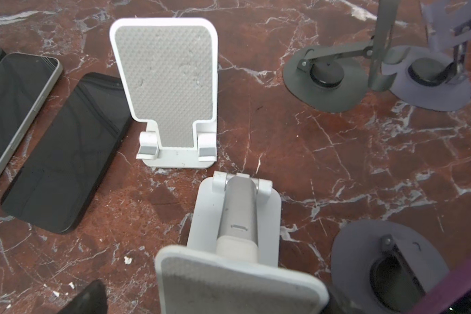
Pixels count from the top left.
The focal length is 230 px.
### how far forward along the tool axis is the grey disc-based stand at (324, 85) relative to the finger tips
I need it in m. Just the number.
0.179

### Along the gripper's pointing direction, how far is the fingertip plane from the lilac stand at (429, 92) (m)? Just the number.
0.172

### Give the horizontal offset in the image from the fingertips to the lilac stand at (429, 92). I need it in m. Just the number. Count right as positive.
+0.219

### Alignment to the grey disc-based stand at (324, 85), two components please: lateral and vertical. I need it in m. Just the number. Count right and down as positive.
+0.116, -0.047

